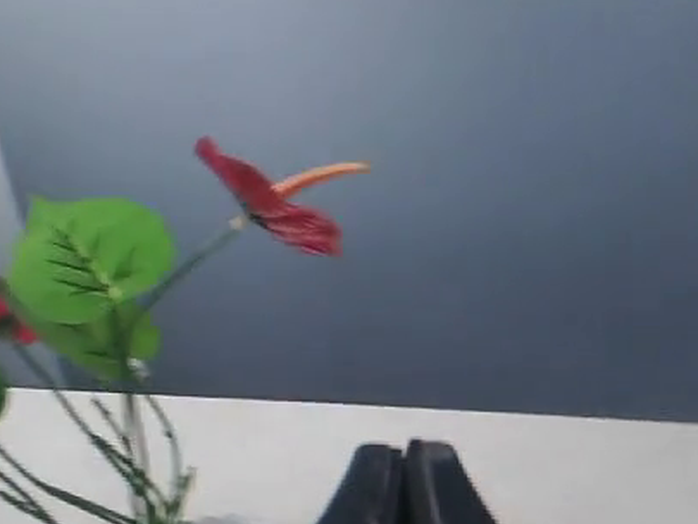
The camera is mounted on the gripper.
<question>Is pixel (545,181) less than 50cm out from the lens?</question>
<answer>No.</answer>
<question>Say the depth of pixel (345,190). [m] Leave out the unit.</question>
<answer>0.943</answer>
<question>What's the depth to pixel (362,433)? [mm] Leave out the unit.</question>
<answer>717</answer>
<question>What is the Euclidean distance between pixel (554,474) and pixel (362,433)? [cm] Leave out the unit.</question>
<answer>17.3</answer>
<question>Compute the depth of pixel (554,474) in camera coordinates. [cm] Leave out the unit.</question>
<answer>61.5</answer>
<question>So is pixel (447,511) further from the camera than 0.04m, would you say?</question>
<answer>Yes.</answer>
